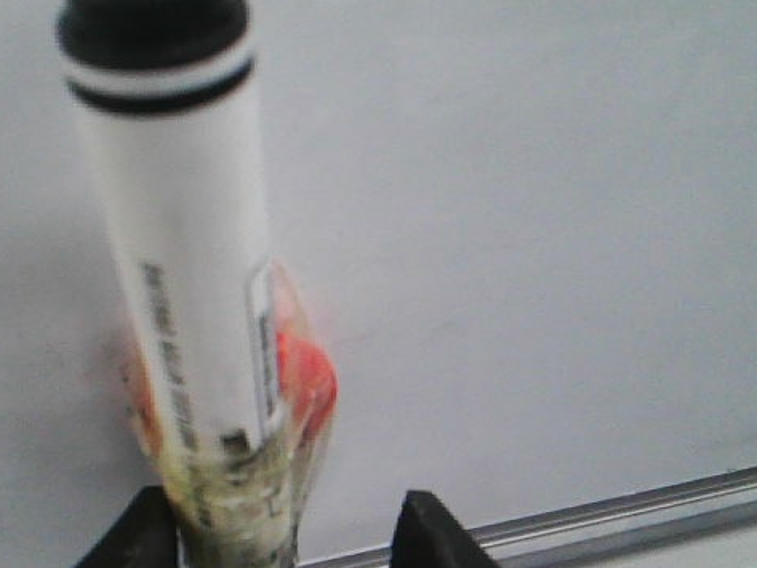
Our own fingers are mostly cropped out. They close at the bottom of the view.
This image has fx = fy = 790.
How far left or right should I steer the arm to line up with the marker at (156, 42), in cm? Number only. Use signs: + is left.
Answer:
+1.0
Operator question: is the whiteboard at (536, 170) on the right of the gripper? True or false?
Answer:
True
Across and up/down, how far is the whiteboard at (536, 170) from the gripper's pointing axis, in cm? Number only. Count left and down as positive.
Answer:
[-3.5, -5.3]
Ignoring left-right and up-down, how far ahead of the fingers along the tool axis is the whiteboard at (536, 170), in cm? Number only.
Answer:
1.4
